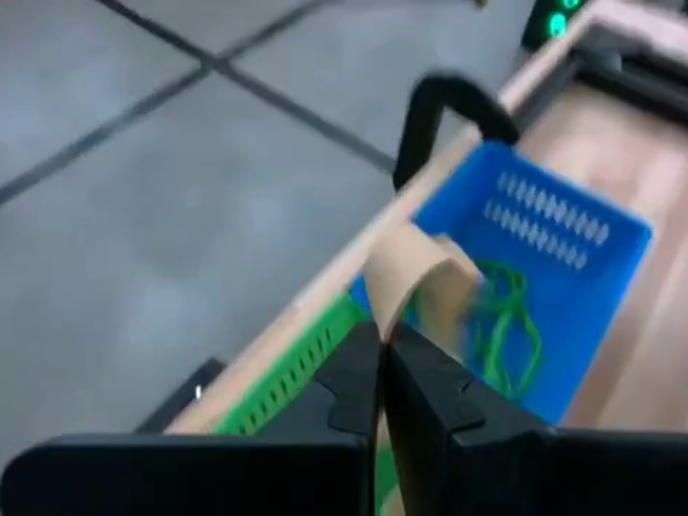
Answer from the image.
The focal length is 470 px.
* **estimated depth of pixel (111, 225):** 1.38 m.
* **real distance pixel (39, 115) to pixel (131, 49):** 0.47 m.
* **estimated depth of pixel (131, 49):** 1.88 m.
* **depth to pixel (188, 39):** 1.93 m.
